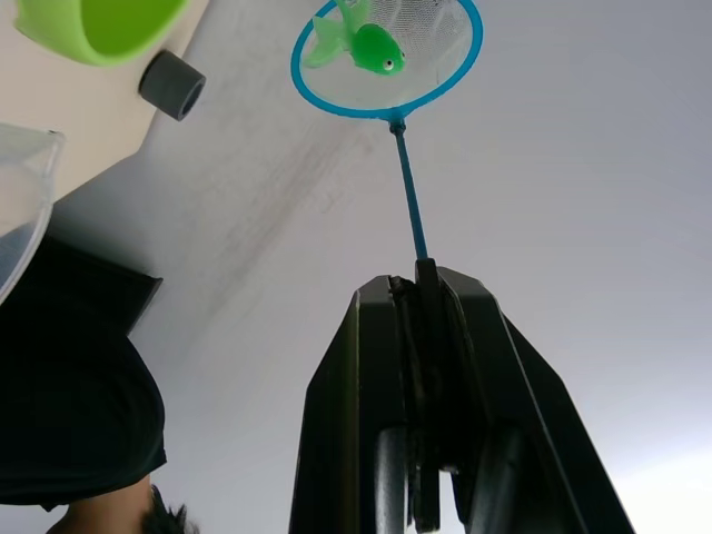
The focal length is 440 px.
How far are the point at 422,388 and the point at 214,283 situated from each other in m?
0.812

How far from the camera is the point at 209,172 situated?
724mm

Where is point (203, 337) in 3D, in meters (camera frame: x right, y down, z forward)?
(-0.312, 0.151, 0.879)

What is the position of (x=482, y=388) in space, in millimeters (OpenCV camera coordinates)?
(17, 17, 60)

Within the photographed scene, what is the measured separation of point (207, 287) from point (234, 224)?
149 mm

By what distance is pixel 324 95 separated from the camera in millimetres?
180

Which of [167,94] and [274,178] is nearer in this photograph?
[167,94]

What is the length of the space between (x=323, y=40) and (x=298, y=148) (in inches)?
20.59

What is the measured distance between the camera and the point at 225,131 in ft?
2.235

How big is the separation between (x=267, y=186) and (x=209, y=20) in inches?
9.96

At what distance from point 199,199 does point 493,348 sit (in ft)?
2.489

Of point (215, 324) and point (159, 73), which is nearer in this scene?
point (159, 73)

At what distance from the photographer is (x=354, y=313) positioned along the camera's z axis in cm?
7.4

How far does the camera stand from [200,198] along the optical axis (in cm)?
75.2

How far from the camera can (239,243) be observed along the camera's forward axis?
2.585 ft

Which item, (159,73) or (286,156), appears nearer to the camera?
(159,73)

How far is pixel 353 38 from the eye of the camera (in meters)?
0.174

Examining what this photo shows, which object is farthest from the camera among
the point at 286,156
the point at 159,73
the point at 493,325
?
the point at 286,156

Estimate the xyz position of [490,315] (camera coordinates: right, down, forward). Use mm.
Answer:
(22, 9, 71)

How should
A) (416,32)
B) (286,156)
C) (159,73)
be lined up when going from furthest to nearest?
1. (286,156)
2. (159,73)
3. (416,32)

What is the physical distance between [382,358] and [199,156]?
0.720 m

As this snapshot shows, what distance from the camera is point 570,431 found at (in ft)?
0.196

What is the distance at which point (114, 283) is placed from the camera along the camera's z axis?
32.09 inches
